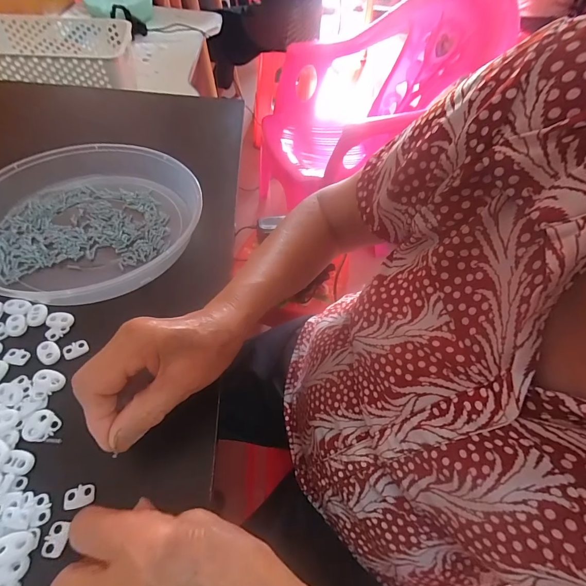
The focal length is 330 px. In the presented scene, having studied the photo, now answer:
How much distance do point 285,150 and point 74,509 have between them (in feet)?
3.605

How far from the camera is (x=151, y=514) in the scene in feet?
0.579

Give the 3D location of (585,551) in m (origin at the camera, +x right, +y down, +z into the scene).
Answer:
(0.149, 0.132, 0.170)

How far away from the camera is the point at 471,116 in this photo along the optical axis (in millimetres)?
200

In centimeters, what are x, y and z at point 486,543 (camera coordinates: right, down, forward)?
(12.2, 15.8, 21.0)

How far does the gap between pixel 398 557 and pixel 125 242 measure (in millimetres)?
404

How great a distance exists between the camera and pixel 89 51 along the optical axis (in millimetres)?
813

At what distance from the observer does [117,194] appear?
416 mm

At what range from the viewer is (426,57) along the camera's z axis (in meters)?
1.107

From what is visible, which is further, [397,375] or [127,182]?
[127,182]

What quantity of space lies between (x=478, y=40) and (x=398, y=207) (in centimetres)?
114.5

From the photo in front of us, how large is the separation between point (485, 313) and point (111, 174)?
0.454 metres

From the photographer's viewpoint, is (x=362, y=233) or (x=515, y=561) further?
(x=362, y=233)

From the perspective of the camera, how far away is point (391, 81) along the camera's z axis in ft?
3.890

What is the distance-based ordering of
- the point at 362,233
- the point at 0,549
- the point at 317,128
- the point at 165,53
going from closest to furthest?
the point at 0,549 < the point at 362,233 < the point at 165,53 < the point at 317,128

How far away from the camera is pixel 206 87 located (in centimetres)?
141.6

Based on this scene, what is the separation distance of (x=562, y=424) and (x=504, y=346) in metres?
0.044

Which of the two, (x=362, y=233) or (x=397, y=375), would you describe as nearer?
(x=397, y=375)

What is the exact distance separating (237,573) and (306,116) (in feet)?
4.551

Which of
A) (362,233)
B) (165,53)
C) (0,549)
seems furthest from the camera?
(165,53)

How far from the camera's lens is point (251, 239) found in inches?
32.50

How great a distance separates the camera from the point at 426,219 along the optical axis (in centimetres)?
23.2

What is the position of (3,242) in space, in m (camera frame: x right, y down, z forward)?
(-0.308, -0.053, 0.356)
